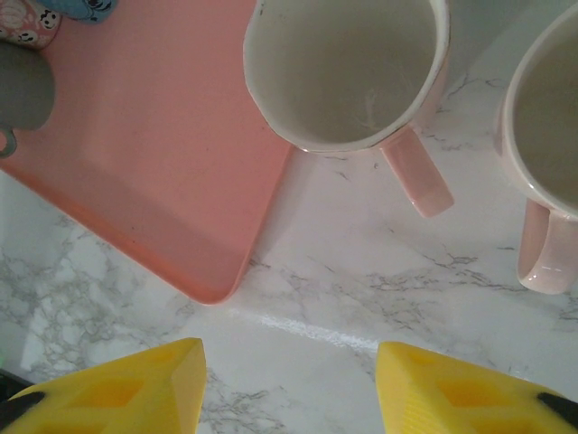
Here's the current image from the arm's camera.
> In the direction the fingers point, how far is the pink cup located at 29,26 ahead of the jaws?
around 30.5 cm
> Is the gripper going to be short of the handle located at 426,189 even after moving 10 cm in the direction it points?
no
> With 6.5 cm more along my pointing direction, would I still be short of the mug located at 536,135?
yes
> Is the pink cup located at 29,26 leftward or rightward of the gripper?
left
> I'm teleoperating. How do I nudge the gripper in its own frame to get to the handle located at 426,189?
right 5.4 cm, up 2.3 cm, forward 6.6 cm
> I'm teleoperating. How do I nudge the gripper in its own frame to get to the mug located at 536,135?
right 14.0 cm, up 3.2 cm, forward 13.6 cm
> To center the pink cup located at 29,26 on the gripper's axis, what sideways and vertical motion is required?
left 24.8 cm, up 9.9 cm
